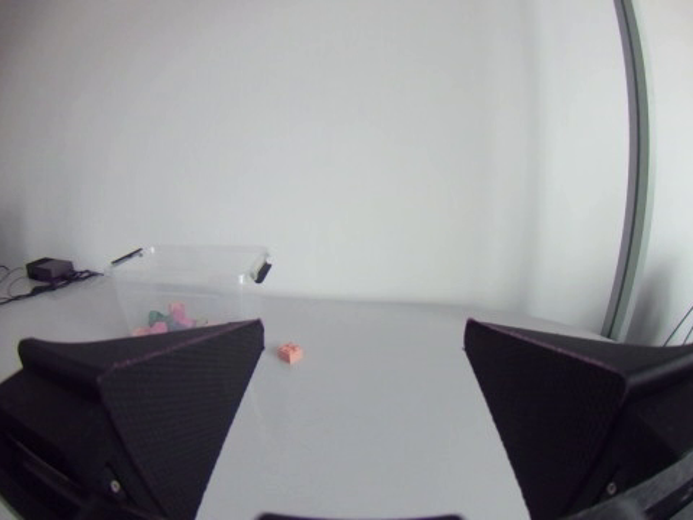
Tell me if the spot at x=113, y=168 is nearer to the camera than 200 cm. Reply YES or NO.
YES
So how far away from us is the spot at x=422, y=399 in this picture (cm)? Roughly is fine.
roughly 45 cm
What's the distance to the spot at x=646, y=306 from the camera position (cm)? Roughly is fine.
roughly 76 cm
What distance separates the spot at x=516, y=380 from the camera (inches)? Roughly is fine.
roughly 3 in
